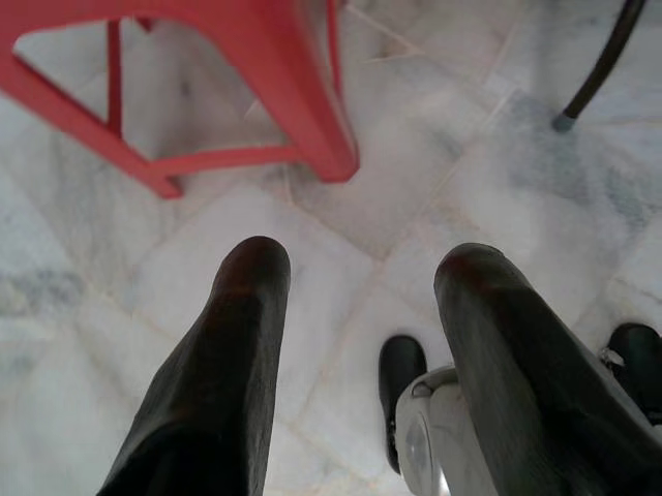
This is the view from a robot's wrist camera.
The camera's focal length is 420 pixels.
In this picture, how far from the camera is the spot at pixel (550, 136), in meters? 0.635
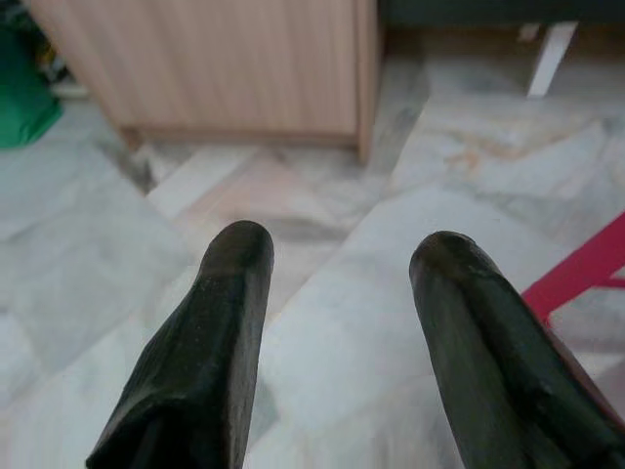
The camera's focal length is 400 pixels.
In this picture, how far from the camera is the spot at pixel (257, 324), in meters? 0.085
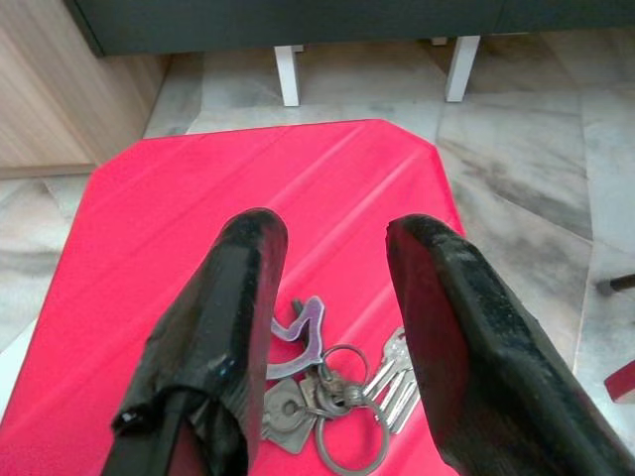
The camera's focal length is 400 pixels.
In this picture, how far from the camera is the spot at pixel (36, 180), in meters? 0.934
